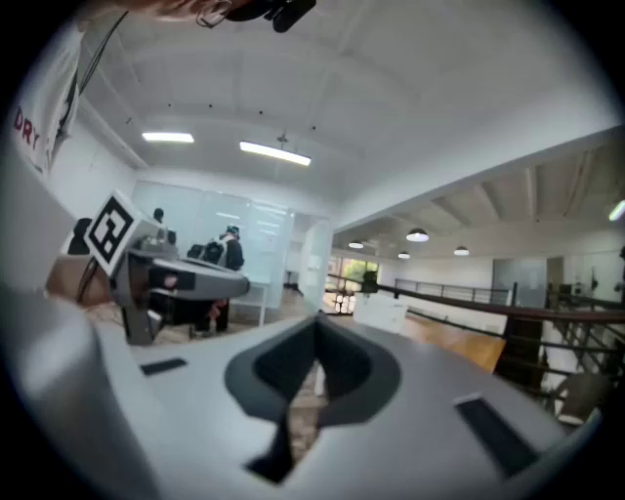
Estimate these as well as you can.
Question: Are the camera and the surface at <360, 135> separated by more than 1m?
(A) No
(B) Yes
Answer: B

Question: what is the distance from camera to the surface at <273, 266> minus the distance to the basket at <382, 312>
(A) 1.36m
(B) 2.38m
Answer: B

Question: Measure the straight-line distance from the surface at <377, 318> to the basket at <382, 312>.
(A) 0.05m
(B) 0.01m
(C) 0.03m
Answer: A

